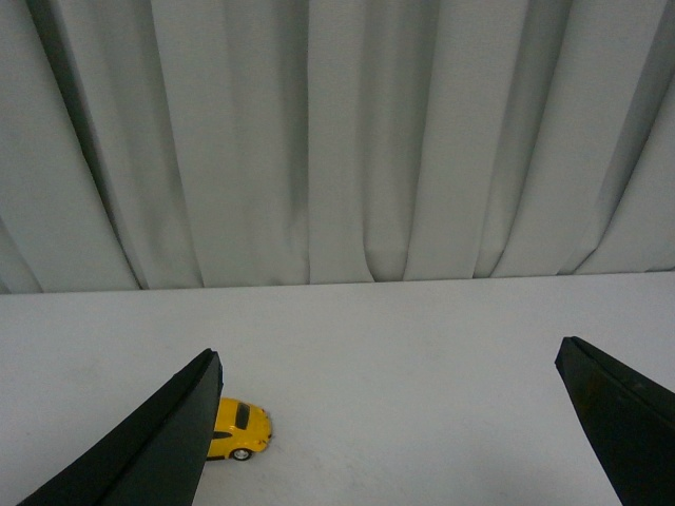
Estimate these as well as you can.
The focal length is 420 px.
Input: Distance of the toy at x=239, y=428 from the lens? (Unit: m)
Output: 0.345 metres
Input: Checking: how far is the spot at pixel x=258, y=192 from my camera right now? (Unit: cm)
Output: 49.0 centimetres
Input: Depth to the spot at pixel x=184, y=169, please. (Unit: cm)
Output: 46.3 centimetres
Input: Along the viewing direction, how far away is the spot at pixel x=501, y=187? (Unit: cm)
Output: 50.8 centimetres
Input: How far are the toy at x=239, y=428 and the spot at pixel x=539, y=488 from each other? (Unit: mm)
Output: 247 millimetres
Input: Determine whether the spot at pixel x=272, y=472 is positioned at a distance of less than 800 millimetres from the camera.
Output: yes
